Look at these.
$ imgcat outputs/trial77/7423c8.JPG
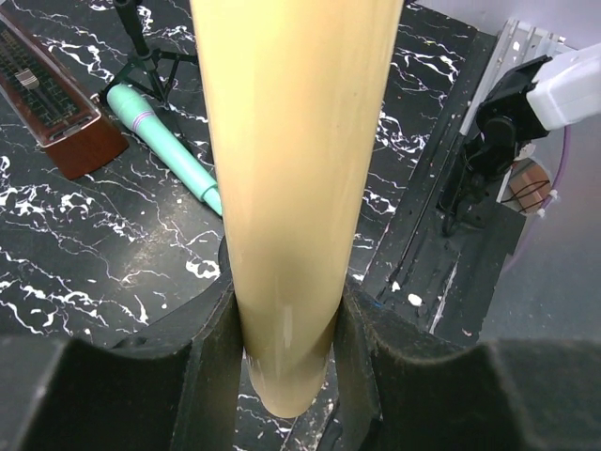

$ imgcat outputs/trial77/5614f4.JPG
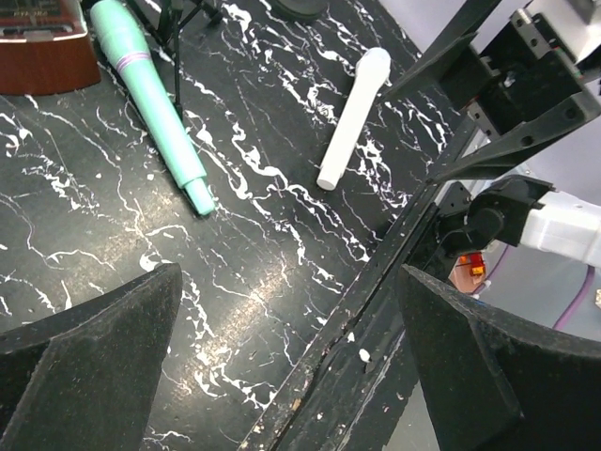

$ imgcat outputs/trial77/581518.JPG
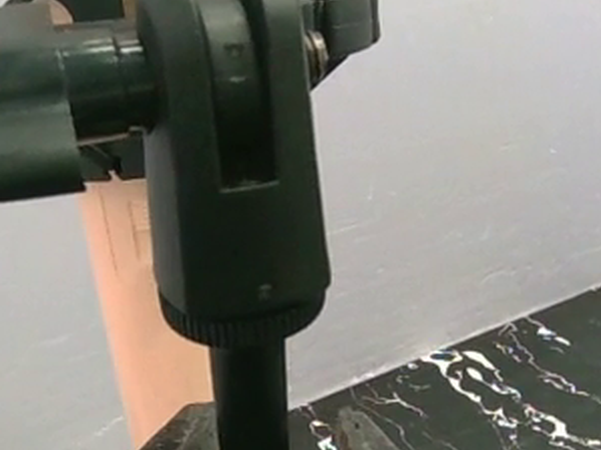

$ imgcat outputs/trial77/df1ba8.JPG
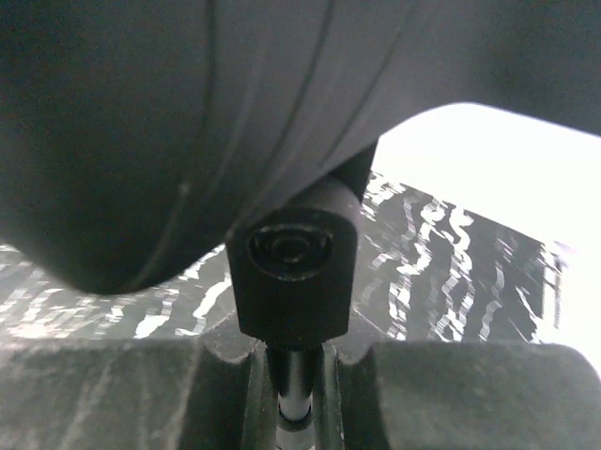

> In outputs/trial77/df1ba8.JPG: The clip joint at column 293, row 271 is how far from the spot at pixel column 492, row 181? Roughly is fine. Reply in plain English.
Straight line: 20 in.
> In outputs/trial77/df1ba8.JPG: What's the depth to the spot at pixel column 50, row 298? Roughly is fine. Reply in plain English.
Roughly 15 in from the viewpoint.
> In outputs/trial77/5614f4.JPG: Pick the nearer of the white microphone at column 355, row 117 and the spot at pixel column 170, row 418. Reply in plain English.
I'd say the spot at pixel column 170, row 418.
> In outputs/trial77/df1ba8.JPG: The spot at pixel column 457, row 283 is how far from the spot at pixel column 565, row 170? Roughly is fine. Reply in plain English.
Around 7 in, point to point.
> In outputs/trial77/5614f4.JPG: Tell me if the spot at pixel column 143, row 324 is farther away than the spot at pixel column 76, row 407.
yes
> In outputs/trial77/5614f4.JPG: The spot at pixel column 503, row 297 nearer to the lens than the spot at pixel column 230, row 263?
no
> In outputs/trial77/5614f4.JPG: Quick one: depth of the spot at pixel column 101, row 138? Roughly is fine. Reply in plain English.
The camera is 15 in from the spot at pixel column 101, row 138.
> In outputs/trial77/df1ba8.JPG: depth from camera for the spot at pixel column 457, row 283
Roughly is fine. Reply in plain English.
18 in or so.
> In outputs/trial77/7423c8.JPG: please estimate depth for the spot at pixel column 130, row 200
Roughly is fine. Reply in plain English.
Estimated at 19 in.
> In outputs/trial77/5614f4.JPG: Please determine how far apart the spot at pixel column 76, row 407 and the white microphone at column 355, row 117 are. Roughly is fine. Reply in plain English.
Roughly 19 in.
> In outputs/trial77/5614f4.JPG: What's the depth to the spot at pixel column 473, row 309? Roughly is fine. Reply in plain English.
4 in.
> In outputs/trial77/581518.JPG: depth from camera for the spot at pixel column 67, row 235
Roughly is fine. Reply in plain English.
15 in from the camera.
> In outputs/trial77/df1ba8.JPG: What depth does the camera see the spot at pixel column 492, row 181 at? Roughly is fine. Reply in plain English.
19 in from the camera.
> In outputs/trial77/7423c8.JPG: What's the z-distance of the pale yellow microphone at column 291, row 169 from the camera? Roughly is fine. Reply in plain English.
It's roughly 3 in from the lens.
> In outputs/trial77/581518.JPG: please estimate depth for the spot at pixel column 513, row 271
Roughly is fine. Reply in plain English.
The depth is 23 in.
